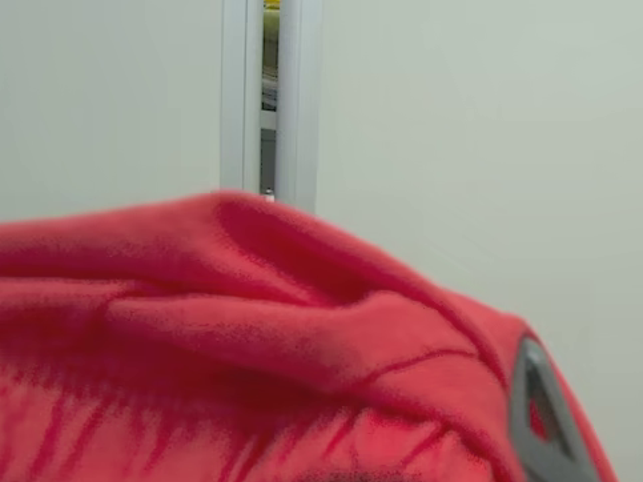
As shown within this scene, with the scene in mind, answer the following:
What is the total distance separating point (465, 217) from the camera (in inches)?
24.86

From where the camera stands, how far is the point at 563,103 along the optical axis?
0.637 meters

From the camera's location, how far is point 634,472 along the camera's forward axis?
0.685 meters

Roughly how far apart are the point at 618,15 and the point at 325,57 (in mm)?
301

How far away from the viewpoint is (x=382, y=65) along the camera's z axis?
23.96 inches

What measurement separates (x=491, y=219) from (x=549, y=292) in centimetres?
10.2

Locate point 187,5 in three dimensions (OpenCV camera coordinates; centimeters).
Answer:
(-10.0, -18.3, 58.4)

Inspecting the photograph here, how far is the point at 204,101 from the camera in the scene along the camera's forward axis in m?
0.590

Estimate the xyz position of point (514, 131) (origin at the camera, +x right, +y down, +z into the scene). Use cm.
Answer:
(18.5, -11.0, 63.3)

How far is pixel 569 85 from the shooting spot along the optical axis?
63.7cm

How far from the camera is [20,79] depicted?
56.4 cm

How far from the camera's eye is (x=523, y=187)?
2.094ft

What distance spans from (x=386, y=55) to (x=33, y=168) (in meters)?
0.293

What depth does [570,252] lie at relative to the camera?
0.653m

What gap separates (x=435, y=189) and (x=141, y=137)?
9.74 inches

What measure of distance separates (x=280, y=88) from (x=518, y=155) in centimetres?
22.8

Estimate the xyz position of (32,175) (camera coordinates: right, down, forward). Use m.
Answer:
(-0.210, -0.046, 0.568)
